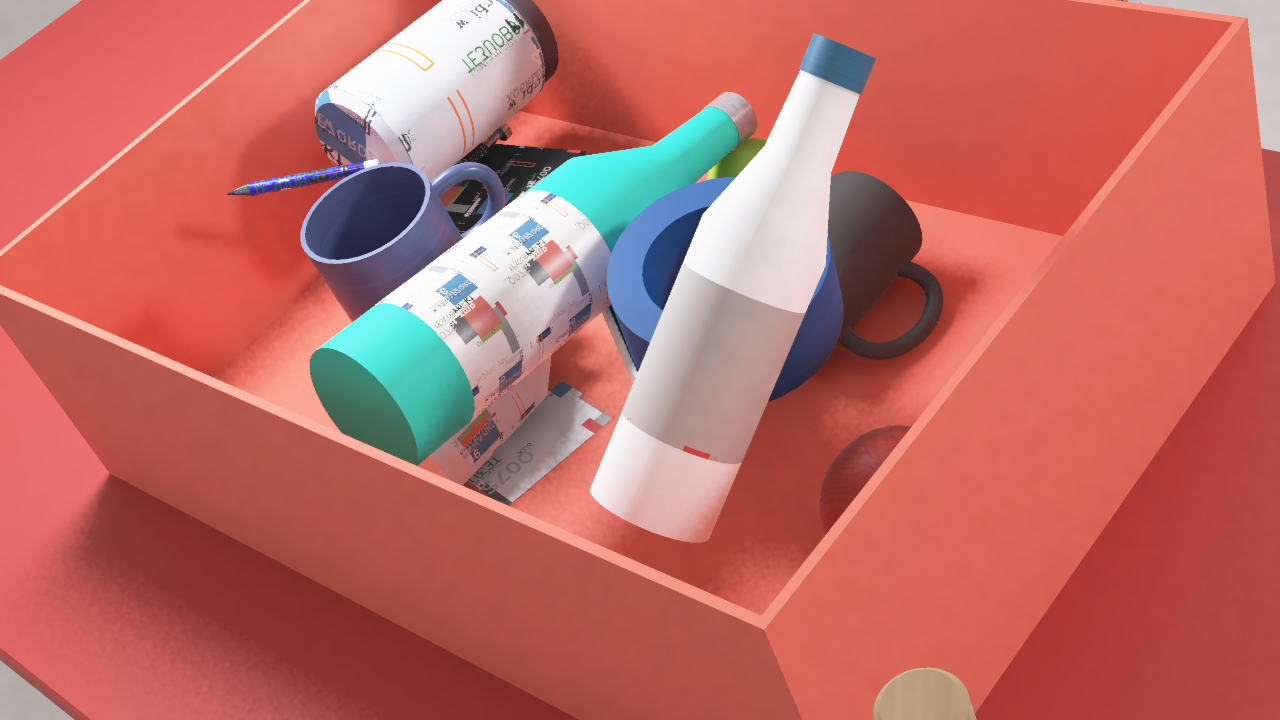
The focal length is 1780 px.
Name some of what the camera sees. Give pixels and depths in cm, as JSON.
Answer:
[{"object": "card", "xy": [540, 443], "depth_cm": 103.8}, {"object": "bottle", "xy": [733, 314], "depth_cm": 78.2}]

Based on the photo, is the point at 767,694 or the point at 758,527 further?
the point at 758,527

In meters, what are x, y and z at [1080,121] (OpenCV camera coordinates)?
(0.236, -0.128, 0.956)

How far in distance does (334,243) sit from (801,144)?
1.194ft

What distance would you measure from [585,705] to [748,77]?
43.5 centimetres

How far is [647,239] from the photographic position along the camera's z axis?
900 mm

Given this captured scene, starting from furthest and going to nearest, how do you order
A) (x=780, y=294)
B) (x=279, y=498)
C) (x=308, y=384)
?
(x=308, y=384)
(x=279, y=498)
(x=780, y=294)

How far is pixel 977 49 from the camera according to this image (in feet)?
3.176

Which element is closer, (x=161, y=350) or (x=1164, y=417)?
(x=1164, y=417)

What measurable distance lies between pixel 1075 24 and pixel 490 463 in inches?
16.04

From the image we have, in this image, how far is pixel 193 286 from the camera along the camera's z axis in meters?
1.159

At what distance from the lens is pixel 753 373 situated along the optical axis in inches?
31.17

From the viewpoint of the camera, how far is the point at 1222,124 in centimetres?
85.5

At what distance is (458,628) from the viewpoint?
0.907 m

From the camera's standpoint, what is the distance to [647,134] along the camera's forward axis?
122.8cm

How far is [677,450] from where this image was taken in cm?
79.4

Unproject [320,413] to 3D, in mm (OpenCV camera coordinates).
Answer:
(-202, 34, 1125)

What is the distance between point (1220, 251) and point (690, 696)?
357 millimetres
